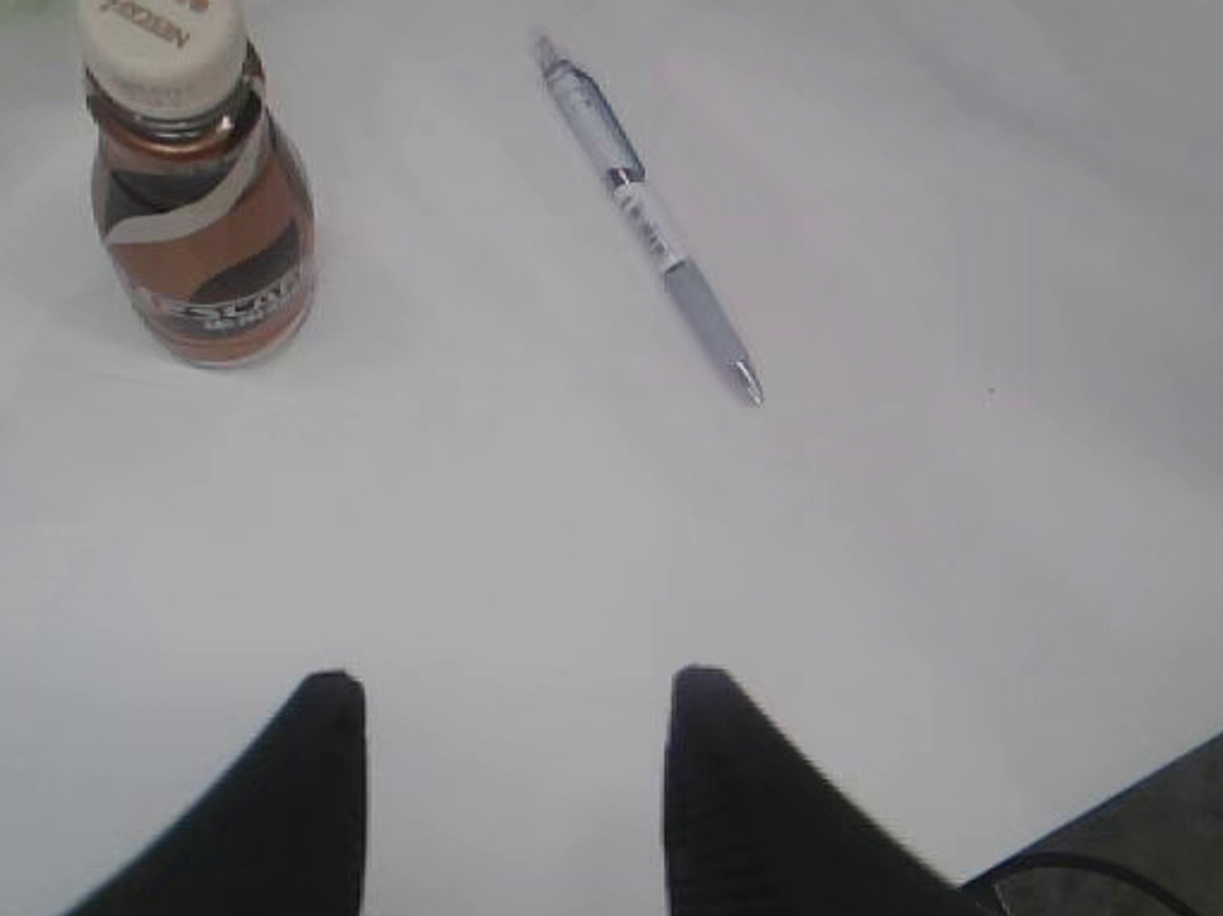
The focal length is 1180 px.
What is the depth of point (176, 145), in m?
0.258
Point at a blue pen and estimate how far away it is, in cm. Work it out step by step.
Location: (653, 224)
Edge pixels: (542, 37), (757, 403)
Apparent size = sqrt((757 - 542)^2 + (403 - 37)^2) = 424 px
Real size: about 15.3 cm
Distance = focal length * real size / apparent size = 1180 * 15.3 / 424 = 42.6 cm
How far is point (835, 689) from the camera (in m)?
0.393
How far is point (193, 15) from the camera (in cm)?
23.4
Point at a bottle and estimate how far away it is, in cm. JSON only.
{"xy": [197, 176], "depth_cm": 27.1}
